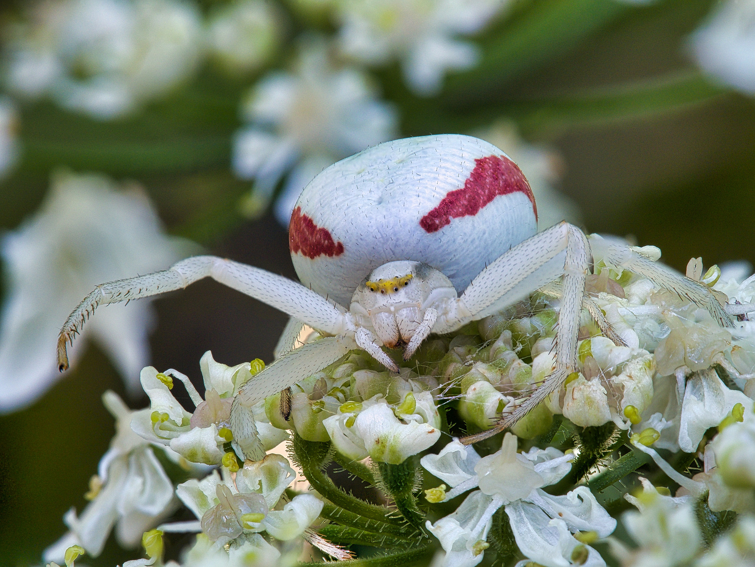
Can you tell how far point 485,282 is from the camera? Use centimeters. 3.4
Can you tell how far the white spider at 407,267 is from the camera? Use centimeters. 3.5
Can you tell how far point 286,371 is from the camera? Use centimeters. 3.4
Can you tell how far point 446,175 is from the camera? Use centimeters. 3.5
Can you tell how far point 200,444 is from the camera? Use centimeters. 3.3
